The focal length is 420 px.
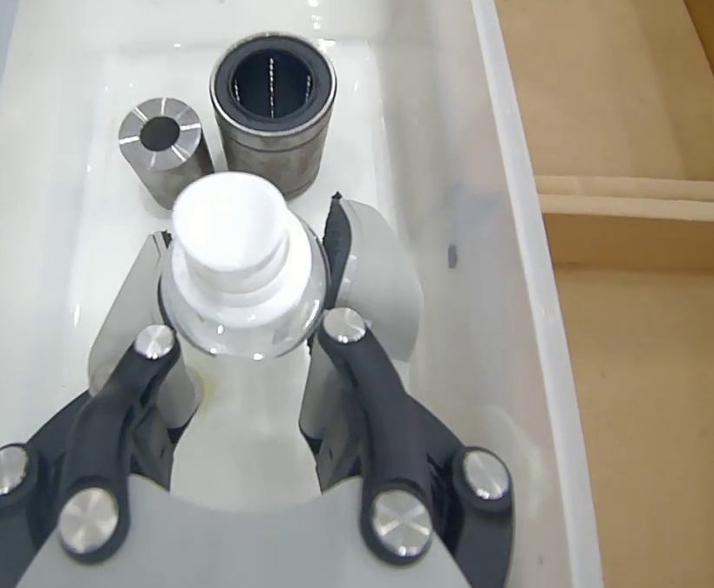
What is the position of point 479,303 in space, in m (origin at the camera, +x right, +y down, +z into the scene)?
(0.041, 0.003, 0.155)

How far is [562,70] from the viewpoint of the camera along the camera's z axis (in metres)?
0.26

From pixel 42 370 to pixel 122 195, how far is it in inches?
3.85

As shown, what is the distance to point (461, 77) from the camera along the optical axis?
0.16 m

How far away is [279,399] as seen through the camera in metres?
0.20

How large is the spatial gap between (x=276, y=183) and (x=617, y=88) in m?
0.22

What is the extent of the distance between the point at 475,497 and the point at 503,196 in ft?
0.30

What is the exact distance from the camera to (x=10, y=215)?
149 mm

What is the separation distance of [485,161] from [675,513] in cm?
19.5

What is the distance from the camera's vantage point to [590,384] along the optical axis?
22.8 centimetres

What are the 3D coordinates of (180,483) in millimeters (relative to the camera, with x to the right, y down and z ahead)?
(-82, 89, 192)

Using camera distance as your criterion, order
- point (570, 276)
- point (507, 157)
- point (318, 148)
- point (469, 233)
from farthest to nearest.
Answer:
point (570, 276), point (318, 148), point (469, 233), point (507, 157)

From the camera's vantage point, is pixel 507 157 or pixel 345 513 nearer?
pixel 345 513

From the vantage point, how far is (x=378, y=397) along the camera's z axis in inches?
3.18

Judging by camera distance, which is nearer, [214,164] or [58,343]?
[58,343]

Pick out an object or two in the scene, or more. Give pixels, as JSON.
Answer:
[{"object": "clear plastic bin", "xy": [496, 81]}, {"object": "larger dark-lined cylindrical bearing", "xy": [273, 111]}, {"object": "clear round collar", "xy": [238, 253]}]

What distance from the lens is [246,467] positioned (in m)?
0.20

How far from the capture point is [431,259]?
0.639 feet
